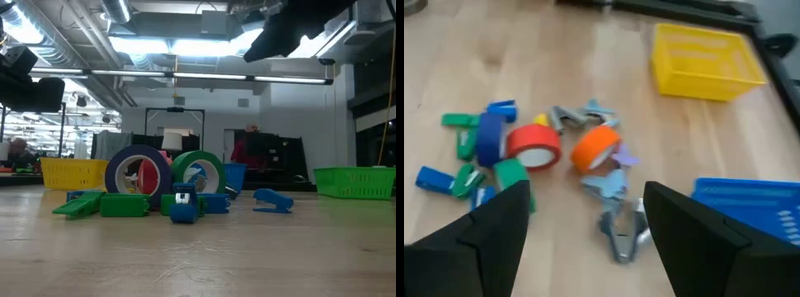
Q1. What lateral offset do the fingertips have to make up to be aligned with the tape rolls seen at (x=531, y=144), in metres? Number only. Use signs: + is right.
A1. -0.046

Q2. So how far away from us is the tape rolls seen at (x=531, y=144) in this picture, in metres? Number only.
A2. 0.275

